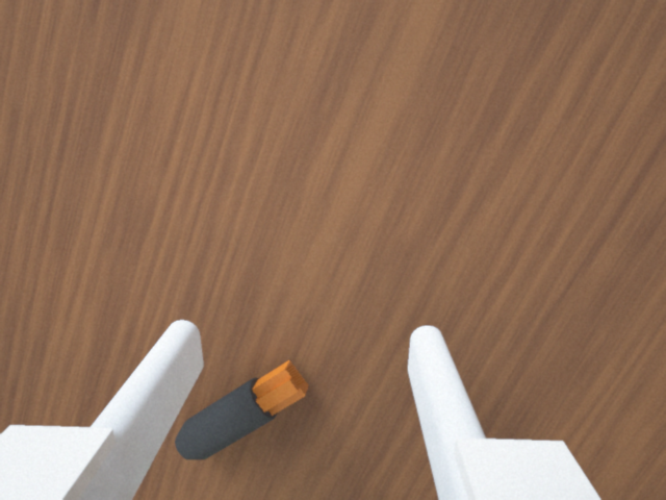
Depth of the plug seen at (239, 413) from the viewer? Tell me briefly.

13.5cm or so.

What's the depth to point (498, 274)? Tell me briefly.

Close to 12.7cm.

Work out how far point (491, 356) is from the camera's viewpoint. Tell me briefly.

Depth: 13.3cm.

